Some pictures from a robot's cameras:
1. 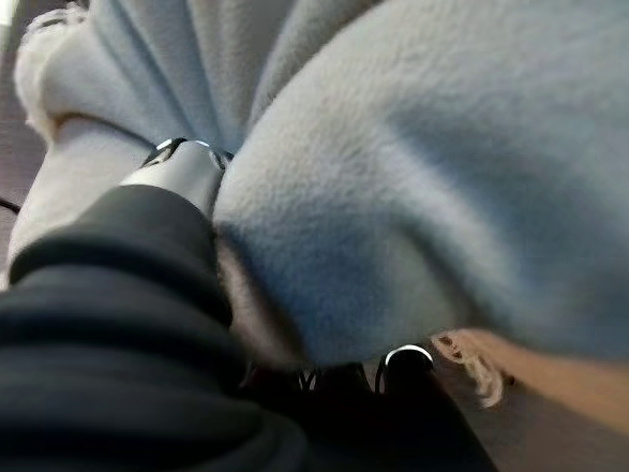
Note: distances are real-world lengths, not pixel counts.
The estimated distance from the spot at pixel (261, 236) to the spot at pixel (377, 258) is one inch.
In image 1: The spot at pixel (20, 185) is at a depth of twenty-one inches.
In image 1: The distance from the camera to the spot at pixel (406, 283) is three inches.
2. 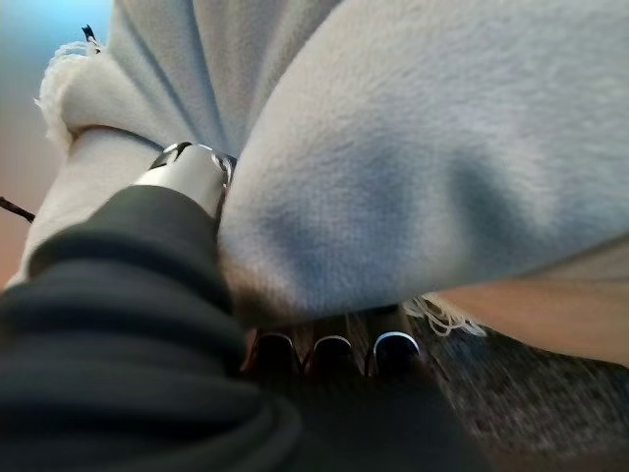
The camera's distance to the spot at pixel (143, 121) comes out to four inches.
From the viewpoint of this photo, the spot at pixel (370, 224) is three inches away.
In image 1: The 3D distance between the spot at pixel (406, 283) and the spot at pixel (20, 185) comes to twenty-seven inches.
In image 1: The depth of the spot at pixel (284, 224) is three inches.
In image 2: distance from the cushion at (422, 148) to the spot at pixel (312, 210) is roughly one inch
